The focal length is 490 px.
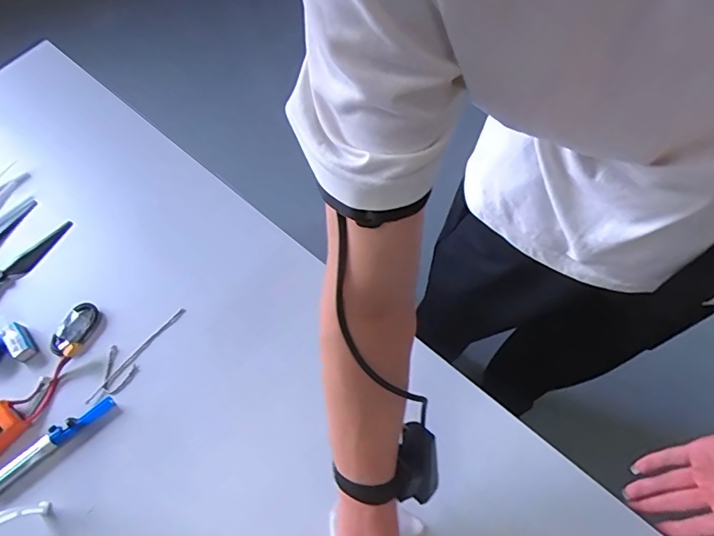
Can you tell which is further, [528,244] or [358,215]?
[528,244]

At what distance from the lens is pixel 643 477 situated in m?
0.524

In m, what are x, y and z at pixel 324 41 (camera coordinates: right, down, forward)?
(-0.015, -0.104, 0.227)

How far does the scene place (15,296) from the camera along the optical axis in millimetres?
698

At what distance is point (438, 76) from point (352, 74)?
0.039 m

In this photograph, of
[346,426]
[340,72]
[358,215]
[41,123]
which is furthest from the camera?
[41,123]

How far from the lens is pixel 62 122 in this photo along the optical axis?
42.72 inches

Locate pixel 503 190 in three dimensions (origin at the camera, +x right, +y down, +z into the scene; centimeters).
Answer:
(15.0, -7.9, 50.9)

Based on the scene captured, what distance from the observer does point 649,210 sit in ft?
1.373

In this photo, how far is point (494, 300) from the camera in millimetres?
691

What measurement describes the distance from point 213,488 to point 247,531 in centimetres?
6.4

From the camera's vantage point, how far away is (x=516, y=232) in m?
0.538

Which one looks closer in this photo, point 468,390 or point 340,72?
point 340,72

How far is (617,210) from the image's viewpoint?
1.417 ft

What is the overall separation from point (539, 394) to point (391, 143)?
103.8cm

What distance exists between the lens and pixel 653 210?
0.416m

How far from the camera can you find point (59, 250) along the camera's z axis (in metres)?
0.730

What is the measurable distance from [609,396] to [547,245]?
76.2 cm

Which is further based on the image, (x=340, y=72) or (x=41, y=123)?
(x=41, y=123)

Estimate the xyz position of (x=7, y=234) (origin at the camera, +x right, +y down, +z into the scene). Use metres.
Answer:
(-0.531, -0.051, 0.733)

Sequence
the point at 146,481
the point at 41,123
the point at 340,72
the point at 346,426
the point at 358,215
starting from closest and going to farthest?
the point at 340,72, the point at 358,215, the point at 346,426, the point at 146,481, the point at 41,123

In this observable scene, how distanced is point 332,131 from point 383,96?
43 millimetres

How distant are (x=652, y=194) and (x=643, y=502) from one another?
0.332 metres
